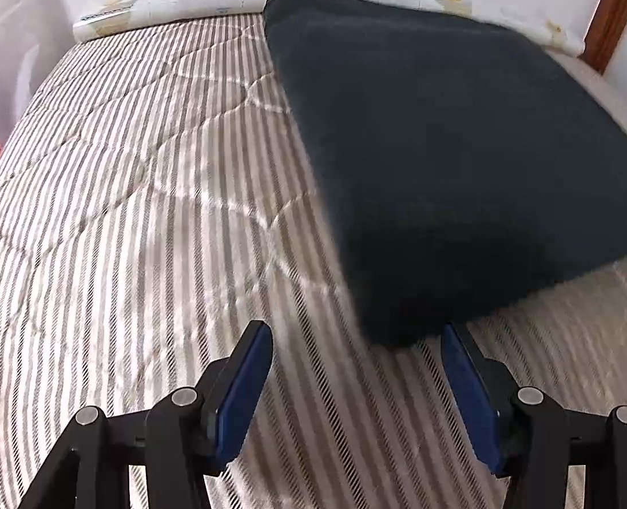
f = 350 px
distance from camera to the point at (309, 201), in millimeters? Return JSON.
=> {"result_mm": 202}
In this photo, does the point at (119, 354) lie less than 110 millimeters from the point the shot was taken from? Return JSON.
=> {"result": false}
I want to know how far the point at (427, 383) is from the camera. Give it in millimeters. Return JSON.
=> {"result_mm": 144}
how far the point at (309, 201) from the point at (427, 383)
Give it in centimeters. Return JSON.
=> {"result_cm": 11.8}
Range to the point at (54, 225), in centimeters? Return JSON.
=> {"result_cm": 18.3}
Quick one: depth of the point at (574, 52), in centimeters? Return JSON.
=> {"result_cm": 47.4}
